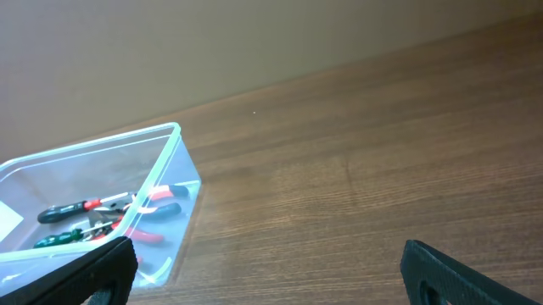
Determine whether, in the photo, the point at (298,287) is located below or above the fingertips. below
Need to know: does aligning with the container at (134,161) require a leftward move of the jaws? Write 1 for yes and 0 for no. 1
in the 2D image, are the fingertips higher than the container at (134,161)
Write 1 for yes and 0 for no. 0
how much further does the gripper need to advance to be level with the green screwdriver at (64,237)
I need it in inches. roughly 8.4 in
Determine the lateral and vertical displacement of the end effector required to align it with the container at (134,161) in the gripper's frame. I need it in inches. left: 7.8 in; down: 4.2 in
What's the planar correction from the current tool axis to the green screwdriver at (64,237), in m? left: 0.278 m; down: 0.188 m
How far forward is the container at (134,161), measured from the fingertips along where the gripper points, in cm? roughly 28.4 cm
